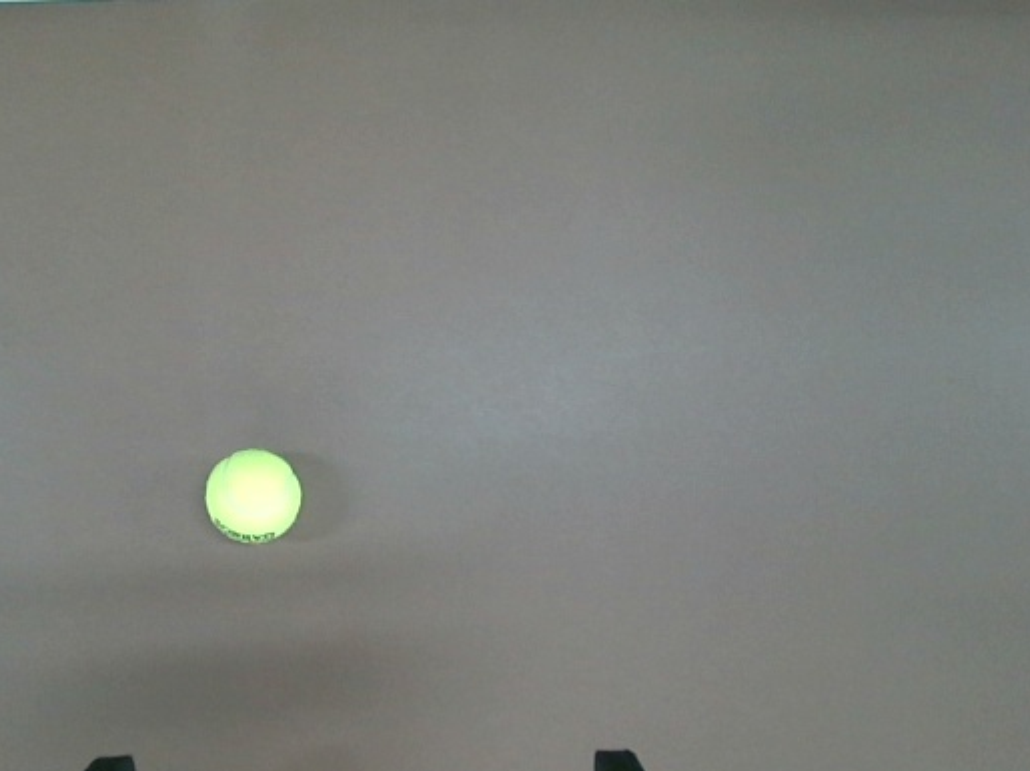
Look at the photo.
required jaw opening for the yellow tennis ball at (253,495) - 0.065m.
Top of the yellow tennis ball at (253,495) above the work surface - 0.059m.
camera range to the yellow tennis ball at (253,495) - 0.534m.
